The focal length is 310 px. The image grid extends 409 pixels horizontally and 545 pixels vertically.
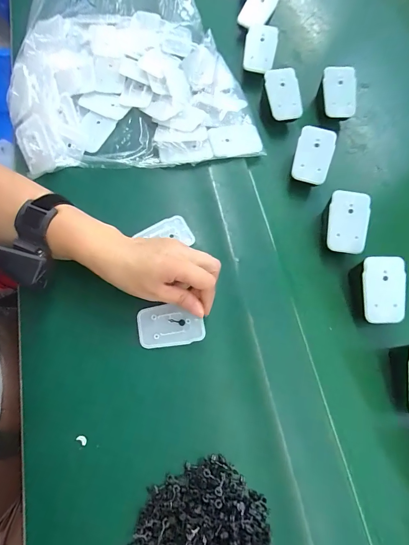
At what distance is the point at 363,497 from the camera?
30.9 centimetres

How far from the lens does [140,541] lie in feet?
0.859

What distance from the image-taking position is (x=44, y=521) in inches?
10.72

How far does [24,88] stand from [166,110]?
17.7 centimetres

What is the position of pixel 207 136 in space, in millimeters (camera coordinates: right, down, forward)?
(1, -174, 399)

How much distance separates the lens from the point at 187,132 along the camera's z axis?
0.399 metres

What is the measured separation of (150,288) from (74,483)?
19.9cm

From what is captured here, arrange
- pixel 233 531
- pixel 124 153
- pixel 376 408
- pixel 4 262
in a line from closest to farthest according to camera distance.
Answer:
pixel 233 531
pixel 4 262
pixel 376 408
pixel 124 153

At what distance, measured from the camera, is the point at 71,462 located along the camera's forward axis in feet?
0.926

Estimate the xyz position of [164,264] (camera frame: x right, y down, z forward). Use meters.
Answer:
(-0.039, -0.007, 0.286)

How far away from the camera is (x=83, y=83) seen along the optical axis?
409 millimetres

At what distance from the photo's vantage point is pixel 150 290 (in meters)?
0.291

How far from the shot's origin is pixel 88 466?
283 millimetres

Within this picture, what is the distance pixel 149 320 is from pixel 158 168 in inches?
7.84

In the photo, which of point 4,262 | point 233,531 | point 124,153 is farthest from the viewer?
point 124,153

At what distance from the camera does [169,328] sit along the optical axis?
0.326m

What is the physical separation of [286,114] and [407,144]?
0.309 meters

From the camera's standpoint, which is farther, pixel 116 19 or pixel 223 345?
pixel 116 19

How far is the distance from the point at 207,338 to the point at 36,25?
518 millimetres

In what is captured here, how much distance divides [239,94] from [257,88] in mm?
61

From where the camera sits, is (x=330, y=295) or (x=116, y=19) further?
(x=116, y=19)

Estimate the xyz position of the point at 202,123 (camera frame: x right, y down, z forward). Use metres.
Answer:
(-0.005, -0.195, 0.408)

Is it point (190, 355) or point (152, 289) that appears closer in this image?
point (152, 289)
